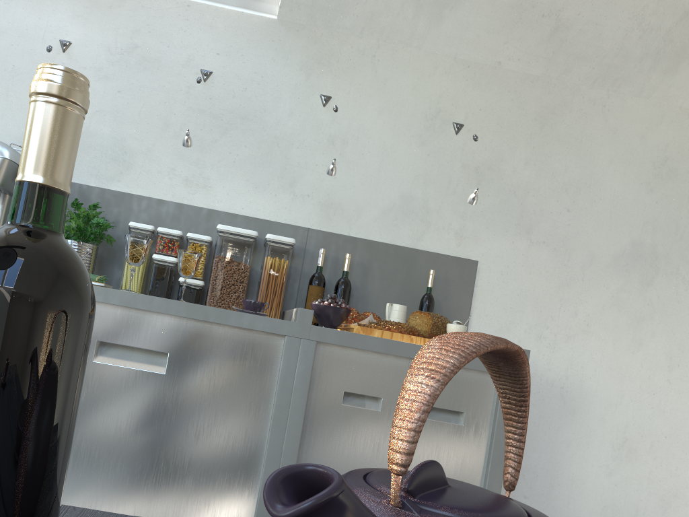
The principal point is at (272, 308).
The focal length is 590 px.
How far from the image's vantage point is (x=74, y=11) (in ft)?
8.25

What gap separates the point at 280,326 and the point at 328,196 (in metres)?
0.85

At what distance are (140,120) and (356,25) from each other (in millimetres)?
1034

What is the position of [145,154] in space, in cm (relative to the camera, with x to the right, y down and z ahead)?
(-53, -66, 252)

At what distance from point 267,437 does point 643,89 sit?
2336mm

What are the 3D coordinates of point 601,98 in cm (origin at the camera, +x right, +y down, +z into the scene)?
(152, -96, 269)

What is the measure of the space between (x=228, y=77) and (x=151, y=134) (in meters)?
0.42

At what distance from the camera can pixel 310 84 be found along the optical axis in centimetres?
258

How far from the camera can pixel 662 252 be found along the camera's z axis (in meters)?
2.68

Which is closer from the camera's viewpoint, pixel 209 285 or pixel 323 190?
pixel 209 285

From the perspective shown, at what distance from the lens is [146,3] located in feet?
8.33

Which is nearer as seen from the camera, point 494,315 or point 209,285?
point 209,285

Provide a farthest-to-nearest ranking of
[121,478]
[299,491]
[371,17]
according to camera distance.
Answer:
1. [371,17]
2. [121,478]
3. [299,491]

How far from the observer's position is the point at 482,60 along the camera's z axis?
264 cm

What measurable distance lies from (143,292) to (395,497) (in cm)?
224

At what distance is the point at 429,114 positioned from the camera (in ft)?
8.60

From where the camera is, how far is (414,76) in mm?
2620

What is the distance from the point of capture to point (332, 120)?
259 cm

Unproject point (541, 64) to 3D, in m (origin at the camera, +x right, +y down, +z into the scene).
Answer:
(1.22, -1.09, 2.63)

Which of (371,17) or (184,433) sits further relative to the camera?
(371,17)

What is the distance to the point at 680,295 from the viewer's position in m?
2.69

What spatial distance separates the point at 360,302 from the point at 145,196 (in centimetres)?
102

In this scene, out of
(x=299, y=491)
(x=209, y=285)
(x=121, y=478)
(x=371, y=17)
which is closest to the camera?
(x=299, y=491)
